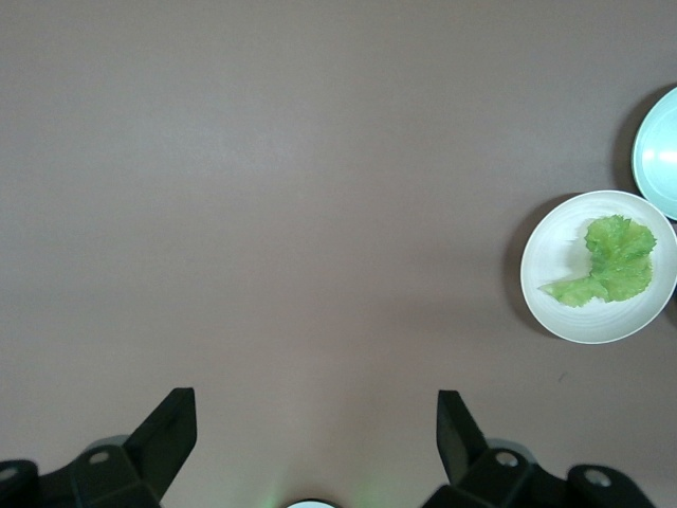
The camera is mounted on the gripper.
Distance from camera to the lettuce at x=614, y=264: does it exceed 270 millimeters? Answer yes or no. Yes
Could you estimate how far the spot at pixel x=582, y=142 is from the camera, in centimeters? 58.5 centimeters
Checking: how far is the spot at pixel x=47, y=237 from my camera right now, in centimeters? 63.3 centimeters
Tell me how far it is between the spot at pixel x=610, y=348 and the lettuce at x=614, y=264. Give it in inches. 5.5 inches
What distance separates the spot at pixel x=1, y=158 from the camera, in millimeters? 615 millimeters
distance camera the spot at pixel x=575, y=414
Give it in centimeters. 65.1 centimeters
